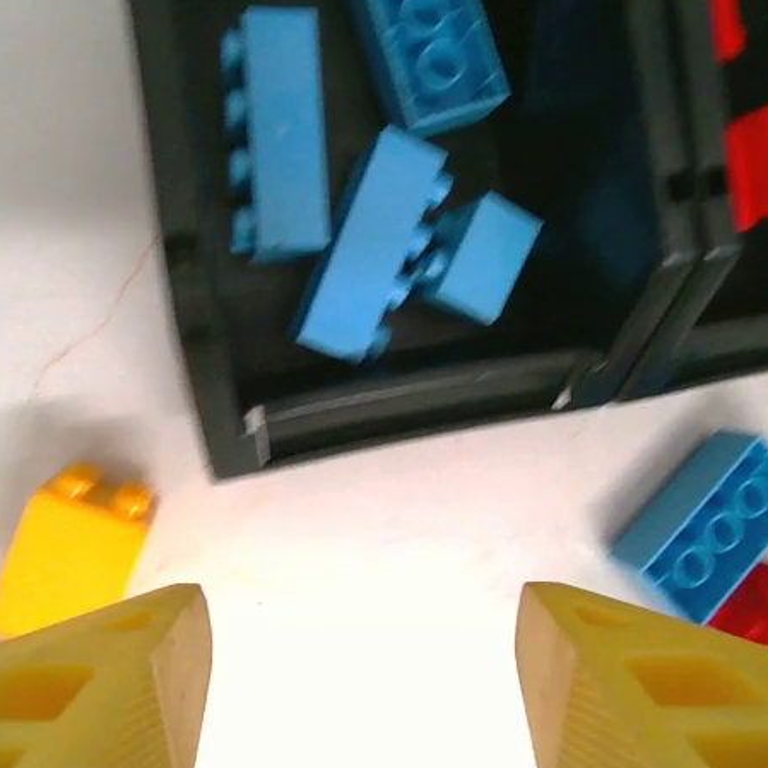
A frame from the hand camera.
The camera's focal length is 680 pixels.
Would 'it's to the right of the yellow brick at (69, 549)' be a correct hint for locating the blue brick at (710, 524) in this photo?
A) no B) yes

B

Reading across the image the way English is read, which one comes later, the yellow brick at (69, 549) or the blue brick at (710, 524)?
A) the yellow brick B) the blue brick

B

